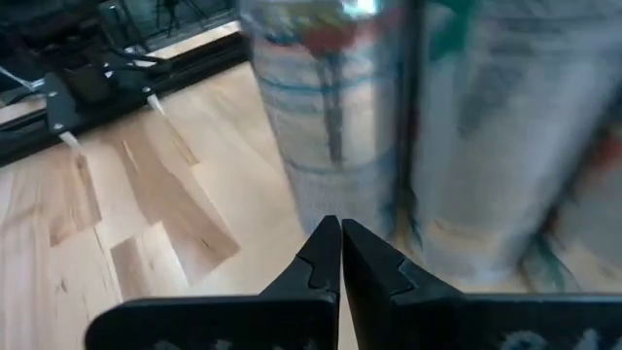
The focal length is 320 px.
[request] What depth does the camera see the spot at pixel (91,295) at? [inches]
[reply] About 9.1 in from the camera.
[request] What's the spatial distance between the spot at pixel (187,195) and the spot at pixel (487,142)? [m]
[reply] Somewhere around 0.260 m.
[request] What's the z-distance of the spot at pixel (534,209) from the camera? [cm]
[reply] Roughly 12.4 cm.
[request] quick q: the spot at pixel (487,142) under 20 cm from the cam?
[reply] Yes.
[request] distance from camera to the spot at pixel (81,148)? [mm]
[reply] Approximately 374 mm.
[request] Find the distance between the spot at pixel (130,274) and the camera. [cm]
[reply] That's 24.0 cm.
